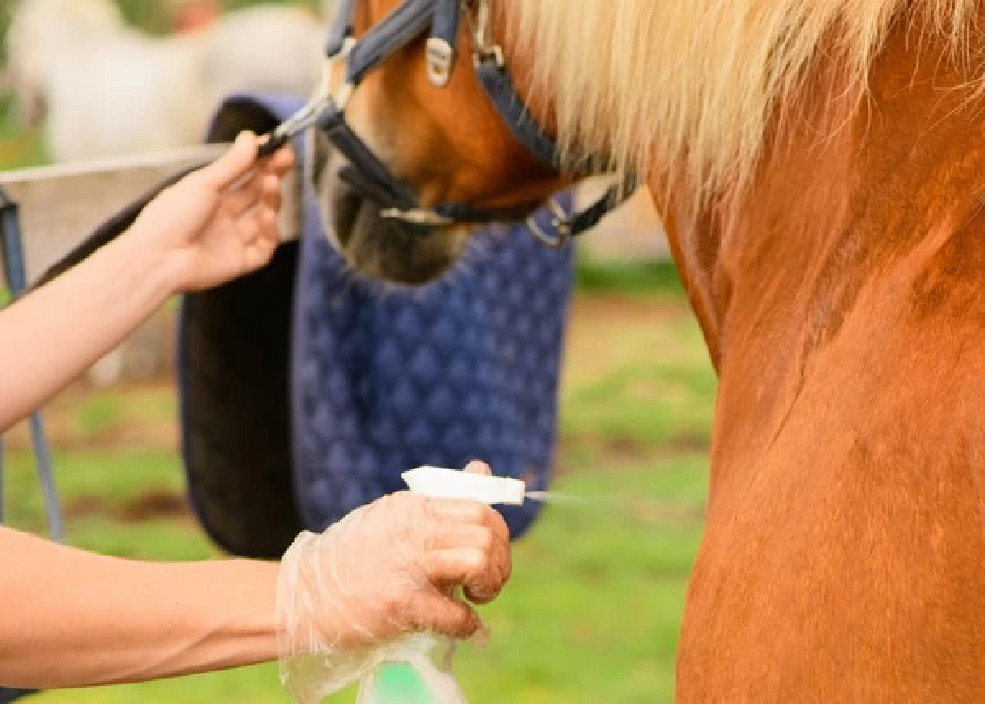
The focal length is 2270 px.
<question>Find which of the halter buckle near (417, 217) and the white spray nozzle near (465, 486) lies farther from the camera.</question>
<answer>The halter buckle is more distant.</answer>
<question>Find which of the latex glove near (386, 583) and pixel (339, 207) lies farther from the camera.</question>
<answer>Pixel (339, 207) is more distant.</answer>
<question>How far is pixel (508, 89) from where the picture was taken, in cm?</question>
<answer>156.6 cm or so.</answer>
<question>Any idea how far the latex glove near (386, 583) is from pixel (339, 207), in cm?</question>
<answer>Best guess: 62.6 cm.</answer>
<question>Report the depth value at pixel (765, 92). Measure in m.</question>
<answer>The camera is 1.302 m from pixel (765, 92).</answer>
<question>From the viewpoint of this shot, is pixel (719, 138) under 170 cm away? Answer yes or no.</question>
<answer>Yes</answer>
